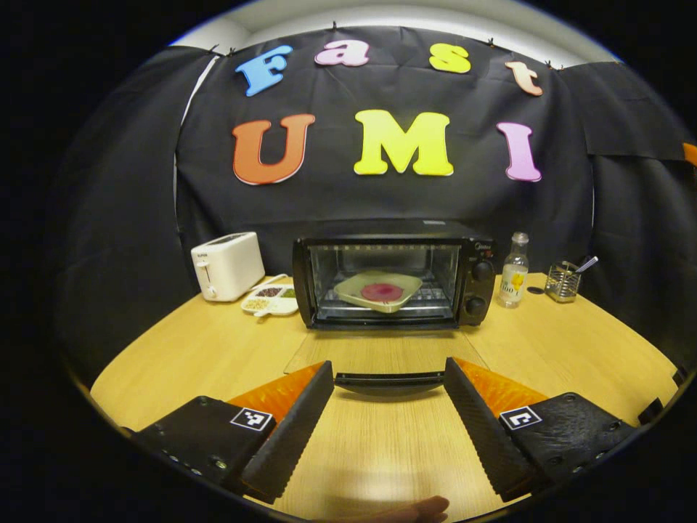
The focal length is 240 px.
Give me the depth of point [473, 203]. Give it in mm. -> about 736 millimeters
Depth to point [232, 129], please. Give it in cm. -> about 68.8 centimeters
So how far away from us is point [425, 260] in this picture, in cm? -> about 56.8 centimeters
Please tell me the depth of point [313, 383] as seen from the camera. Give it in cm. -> about 11.5 centimeters
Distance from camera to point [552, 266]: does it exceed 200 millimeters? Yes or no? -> yes
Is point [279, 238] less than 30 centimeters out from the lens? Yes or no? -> no
